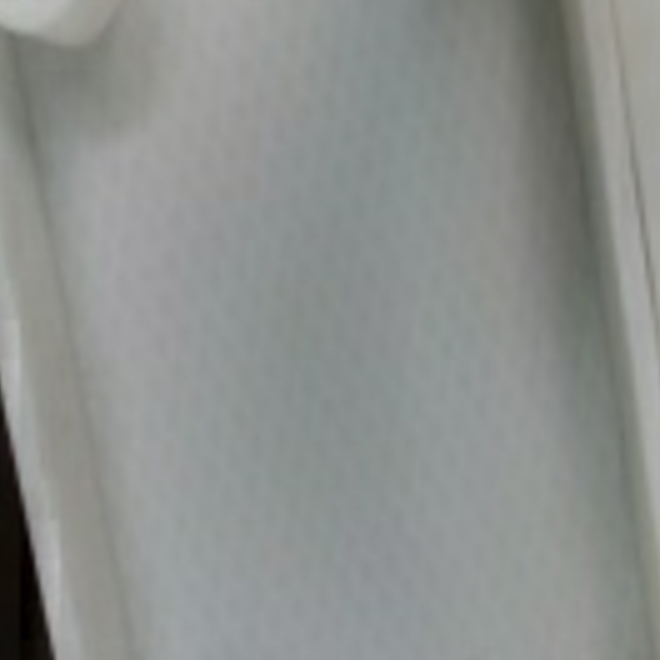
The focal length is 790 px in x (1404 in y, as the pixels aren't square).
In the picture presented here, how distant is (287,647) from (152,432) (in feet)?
0.164

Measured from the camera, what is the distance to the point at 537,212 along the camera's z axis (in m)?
0.208

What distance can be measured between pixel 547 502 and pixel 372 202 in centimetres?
6.7

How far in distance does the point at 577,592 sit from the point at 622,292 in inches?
2.21

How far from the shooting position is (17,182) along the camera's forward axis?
21.1 cm

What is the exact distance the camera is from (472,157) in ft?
0.685

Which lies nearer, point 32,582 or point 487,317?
point 487,317

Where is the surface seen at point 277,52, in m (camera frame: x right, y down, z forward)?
(-0.014, -0.041, 0.212)

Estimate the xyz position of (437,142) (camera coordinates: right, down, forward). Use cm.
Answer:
(2.9, -2.8, 21.0)

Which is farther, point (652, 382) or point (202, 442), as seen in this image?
point (202, 442)

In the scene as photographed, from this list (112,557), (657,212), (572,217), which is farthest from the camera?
(112,557)

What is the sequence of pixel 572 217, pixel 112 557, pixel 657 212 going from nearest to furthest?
pixel 657 212 → pixel 572 217 → pixel 112 557

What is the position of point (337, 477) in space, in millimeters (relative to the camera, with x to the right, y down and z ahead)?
(2, 23, 219)

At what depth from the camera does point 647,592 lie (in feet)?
0.684

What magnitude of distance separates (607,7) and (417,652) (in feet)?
0.360

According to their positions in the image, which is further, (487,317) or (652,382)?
(487,317)

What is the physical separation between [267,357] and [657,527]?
0.105 meters

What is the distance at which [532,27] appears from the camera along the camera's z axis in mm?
205

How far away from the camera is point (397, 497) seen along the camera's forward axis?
0.218 meters

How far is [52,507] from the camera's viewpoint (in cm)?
20.1

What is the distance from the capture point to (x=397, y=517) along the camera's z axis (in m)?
0.218

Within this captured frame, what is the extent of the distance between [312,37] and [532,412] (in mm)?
82

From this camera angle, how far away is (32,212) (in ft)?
0.706
